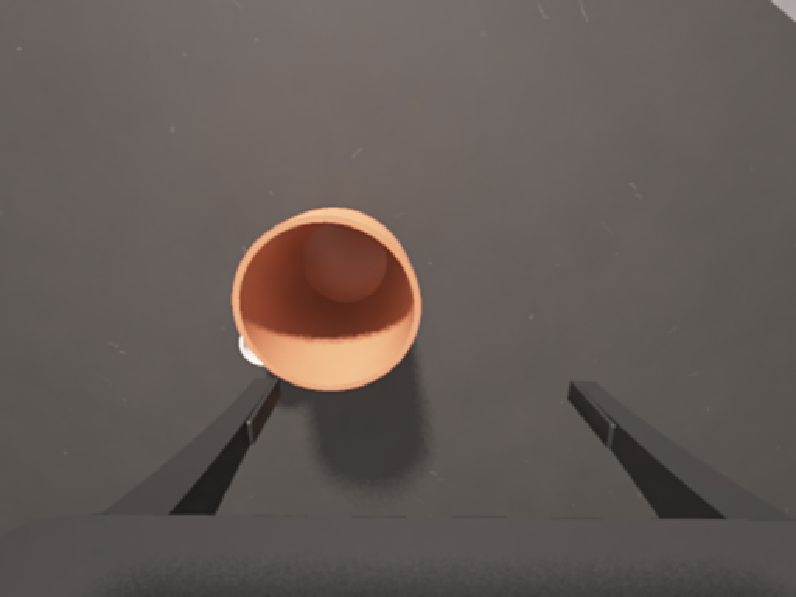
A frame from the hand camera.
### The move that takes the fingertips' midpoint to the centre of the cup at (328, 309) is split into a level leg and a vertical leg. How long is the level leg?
4.2 cm.

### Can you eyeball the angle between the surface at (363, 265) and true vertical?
90 deg.

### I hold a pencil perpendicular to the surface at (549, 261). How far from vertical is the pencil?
0 deg.

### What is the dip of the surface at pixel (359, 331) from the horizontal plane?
82 deg.

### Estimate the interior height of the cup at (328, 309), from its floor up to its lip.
9.5 cm.

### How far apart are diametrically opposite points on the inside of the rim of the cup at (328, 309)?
8.4 cm.

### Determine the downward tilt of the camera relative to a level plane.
71 deg.

